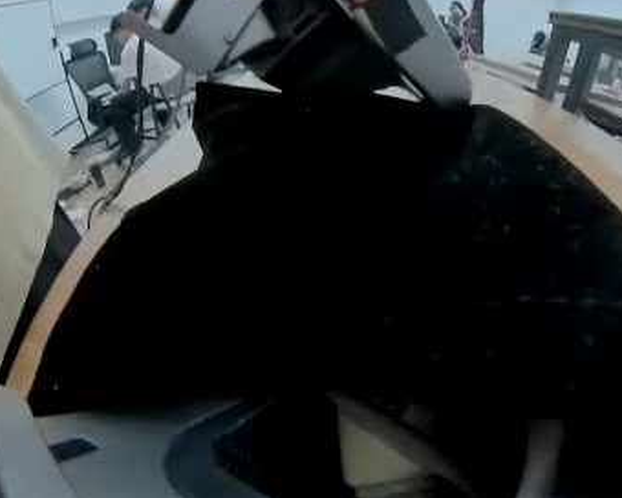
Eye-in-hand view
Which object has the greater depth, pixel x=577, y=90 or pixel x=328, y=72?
pixel x=577, y=90
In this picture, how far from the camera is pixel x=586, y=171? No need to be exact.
around 23 centimetres
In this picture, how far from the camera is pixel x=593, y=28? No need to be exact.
around 33 centimetres
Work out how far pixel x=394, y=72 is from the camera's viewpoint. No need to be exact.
around 12 centimetres
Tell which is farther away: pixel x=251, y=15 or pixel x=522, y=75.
pixel x=522, y=75
